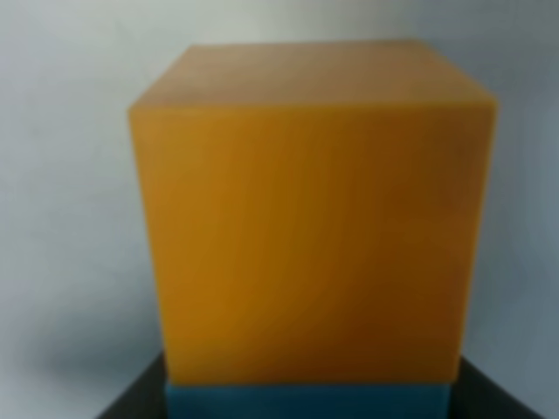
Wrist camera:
(1) which one closer to camera, the spot at pixel (x=104, y=334) or the small matte orange cube near (x=311, y=209)?
Solution: small matte orange cube near (x=311, y=209)
(2) what depth is the spot at pixel (x=82, y=183) at
[cm] Just the number.
Solution: 10.9
(3) From this vantage point, how far off is the spot at pixel (x=18, y=231) (cm)? Just the number.
Solution: 11.3
